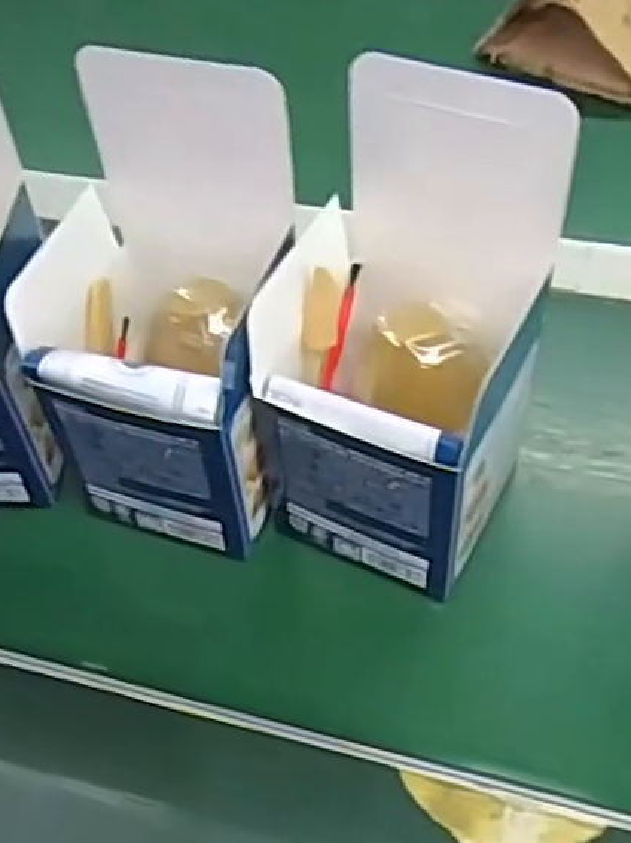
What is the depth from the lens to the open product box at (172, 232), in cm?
39.3
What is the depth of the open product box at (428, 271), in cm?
36.7
